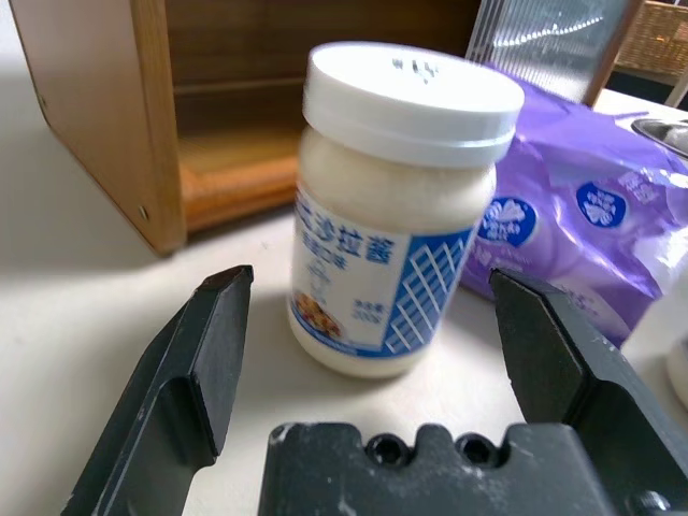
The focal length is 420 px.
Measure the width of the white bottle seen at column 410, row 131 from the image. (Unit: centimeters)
5.2cm.
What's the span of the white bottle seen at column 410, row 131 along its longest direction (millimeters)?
108mm.
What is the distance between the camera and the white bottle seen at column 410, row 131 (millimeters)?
101mm.
